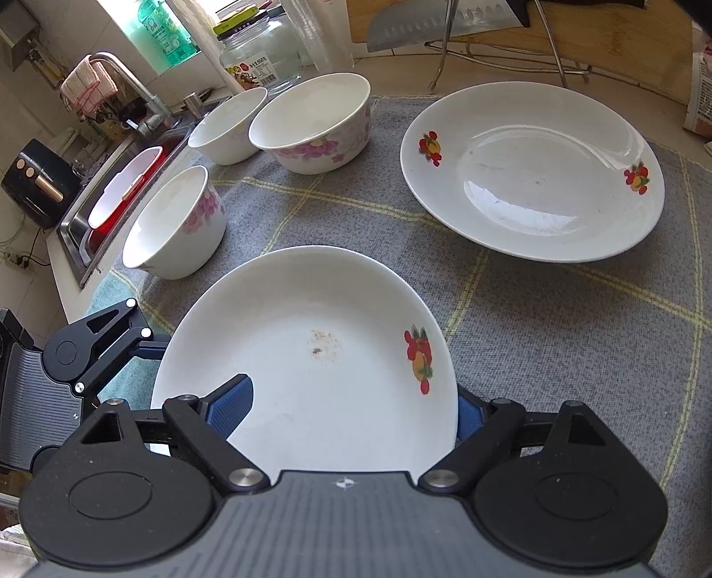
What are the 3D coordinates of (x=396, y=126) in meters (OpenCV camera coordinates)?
(0.047, -0.160, 0.265)

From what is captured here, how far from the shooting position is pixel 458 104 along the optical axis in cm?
21.3

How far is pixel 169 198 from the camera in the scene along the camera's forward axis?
283mm

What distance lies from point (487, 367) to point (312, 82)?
0.284 meters

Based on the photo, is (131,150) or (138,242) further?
(131,150)

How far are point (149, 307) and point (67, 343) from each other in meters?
0.114

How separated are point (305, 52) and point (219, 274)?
40.4 centimetres

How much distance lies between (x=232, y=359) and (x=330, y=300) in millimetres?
66

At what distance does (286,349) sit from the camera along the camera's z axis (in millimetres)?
173

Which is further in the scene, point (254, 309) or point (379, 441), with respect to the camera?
point (254, 309)

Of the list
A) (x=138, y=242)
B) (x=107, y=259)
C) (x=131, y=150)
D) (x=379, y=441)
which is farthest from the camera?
(x=131, y=150)

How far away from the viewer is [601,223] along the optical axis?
0.489ft

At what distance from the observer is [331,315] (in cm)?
16.8

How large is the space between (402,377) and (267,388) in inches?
2.84

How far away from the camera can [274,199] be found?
27.9cm

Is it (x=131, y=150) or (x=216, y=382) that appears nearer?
(x=216, y=382)

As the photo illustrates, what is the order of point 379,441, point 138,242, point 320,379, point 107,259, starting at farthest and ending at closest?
point 107,259 → point 138,242 → point 320,379 → point 379,441

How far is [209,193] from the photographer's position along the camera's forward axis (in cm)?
23.9

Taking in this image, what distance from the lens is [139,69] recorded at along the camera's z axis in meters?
0.600

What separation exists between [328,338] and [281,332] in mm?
28

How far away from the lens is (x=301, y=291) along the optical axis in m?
0.173

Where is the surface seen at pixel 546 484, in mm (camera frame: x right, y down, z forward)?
(39, 34, 48)

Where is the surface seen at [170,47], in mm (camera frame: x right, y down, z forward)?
(-424, -625, 534)
